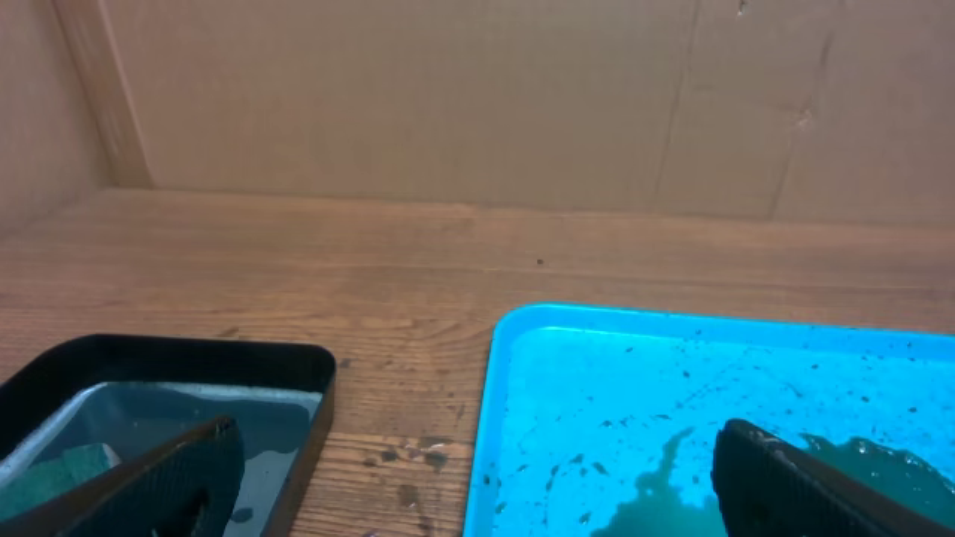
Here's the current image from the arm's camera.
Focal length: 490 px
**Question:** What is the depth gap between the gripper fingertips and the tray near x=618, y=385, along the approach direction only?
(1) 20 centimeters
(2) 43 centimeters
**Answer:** 1

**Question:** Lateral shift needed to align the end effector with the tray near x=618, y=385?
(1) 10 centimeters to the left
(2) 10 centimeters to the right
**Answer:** 2

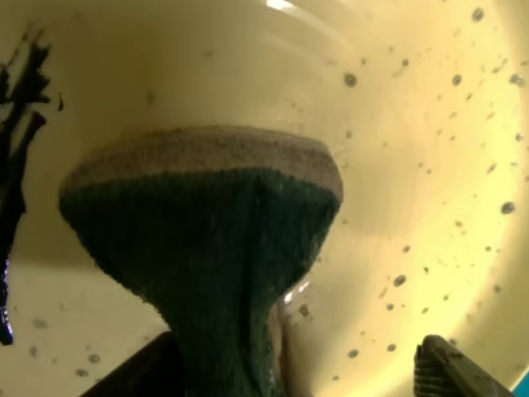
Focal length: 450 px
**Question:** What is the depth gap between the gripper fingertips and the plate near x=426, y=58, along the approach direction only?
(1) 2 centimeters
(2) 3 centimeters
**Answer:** 2

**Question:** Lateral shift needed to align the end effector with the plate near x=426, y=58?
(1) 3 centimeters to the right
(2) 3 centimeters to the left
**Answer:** 1

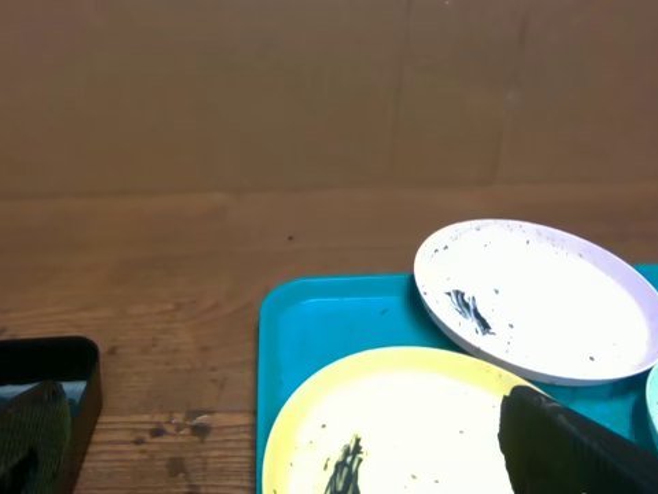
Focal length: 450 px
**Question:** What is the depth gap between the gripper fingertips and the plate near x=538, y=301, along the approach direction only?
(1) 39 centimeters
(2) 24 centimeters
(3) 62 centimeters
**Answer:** 2

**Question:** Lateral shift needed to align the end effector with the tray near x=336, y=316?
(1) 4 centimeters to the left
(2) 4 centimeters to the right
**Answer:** 2

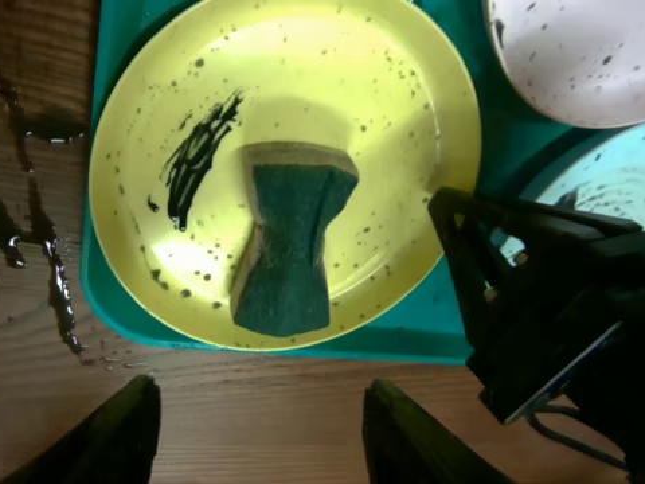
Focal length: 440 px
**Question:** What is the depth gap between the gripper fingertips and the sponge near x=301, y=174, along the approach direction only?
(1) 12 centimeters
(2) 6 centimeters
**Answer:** 1

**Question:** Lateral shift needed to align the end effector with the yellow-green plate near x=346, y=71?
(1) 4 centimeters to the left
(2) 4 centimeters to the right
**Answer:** 2

